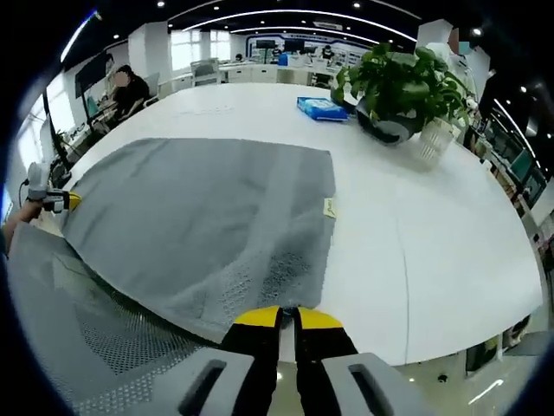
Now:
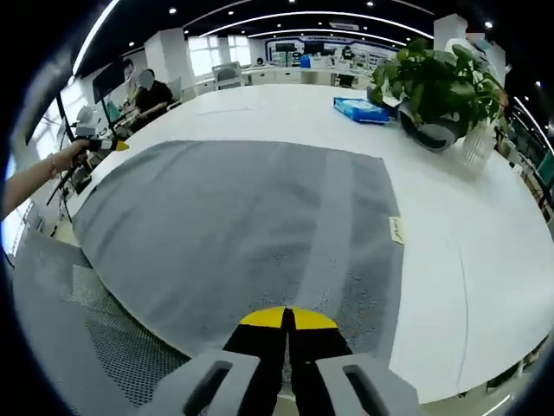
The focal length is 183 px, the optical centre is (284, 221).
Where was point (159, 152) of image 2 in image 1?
[135, 150]
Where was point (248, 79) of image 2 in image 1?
[225, 75]
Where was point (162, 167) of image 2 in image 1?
[137, 164]
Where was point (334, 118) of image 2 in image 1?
[296, 116]
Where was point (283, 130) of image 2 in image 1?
[245, 129]
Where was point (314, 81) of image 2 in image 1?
[290, 79]
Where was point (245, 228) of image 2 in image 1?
[202, 213]
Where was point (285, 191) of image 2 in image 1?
[237, 182]
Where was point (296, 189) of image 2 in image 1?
[247, 180]
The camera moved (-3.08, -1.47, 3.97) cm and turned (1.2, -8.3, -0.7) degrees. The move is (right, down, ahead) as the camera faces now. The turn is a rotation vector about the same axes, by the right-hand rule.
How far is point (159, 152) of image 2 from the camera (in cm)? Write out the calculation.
In image 1: (135, 150)
Lens distortion: too large to triangulate
Depth by eye ≈ 35.9 cm
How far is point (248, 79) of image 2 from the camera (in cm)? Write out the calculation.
In image 1: (225, 75)
Lens distortion: too large to triangulate
Depth by eye ≈ 216.1 cm
